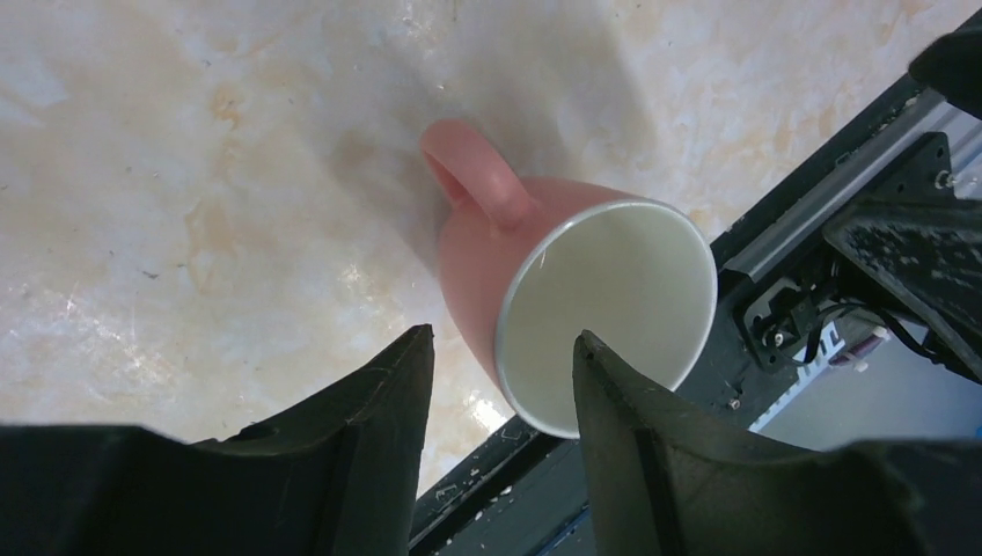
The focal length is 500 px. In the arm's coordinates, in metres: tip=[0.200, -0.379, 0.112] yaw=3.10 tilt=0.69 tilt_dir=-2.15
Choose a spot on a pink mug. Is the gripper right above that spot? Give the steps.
Pink mug: at (636, 292)
Spot straight below the gripper: (498, 342)
Gap right in the picture ≈ 0.065 m
Gap up in the picture ≈ 0.002 m
Picture right, in the arm's axes = (cos(yaw), sin(yaw)) = (cos(3.10), sin(3.10)) = (-0.999, 0.042)
Picture up, in the arm's axes = (-sin(yaw), cos(yaw)) = (-0.042, -0.999)
Move = gap right × picture right + gap up × picture up = 0.065 × (-0.999, 0.042) + 0.002 × (-0.042, -0.999) = (-0.065, 0.001) m
Goal = tip + move = (0.200, -0.379) + (-0.065, 0.001) = (0.135, -0.378) m
Distance to move = √((-0.065)² + 0.001²) = 0.065 m
Lined up (within 0.02 m)? 0.065 ≥ 0.02, so no
